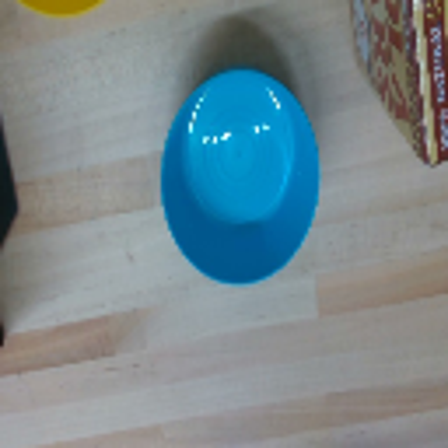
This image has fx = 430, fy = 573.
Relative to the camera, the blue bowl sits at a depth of 36.3 centimeters.
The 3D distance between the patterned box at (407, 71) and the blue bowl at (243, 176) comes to 15.8 centimeters.
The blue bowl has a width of 12.0 centimeters.
